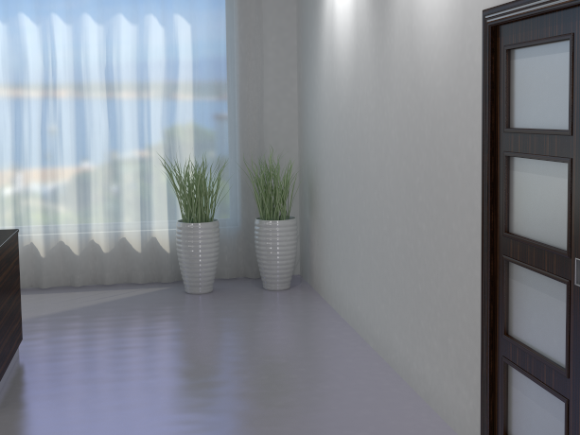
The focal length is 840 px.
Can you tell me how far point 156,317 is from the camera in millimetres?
6762

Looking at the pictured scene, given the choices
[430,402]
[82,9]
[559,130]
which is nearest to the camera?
[559,130]

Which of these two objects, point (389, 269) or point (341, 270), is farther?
point (341, 270)

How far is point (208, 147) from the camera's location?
8051 mm

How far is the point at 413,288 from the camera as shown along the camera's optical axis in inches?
191

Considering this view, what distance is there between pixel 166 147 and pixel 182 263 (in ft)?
3.78

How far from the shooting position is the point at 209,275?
757 centimetres

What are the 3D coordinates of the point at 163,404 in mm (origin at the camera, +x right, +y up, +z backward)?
(-708, -1043, -4754)

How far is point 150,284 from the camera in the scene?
806 centimetres

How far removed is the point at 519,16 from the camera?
10.9 ft

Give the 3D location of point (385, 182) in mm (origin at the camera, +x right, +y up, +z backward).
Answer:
(606, 220, -5305)

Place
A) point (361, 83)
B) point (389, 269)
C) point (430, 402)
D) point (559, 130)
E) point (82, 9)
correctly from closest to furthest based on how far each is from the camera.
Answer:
point (559, 130) → point (430, 402) → point (389, 269) → point (361, 83) → point (82, 9)

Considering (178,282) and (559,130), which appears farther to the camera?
(178,282)

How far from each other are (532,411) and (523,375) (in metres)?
0.15

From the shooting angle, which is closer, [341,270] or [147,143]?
[341,270]

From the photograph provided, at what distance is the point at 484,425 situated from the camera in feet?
12.7

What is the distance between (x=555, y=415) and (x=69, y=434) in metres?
2.42

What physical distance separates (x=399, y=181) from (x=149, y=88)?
3.63 m

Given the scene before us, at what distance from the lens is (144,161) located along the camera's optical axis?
7.94 metres

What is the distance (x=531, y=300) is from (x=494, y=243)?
38 centimetres

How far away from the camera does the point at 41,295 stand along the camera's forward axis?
764 cm

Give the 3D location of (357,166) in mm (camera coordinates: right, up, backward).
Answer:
(482, 364, -5997)

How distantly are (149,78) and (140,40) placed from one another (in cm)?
37
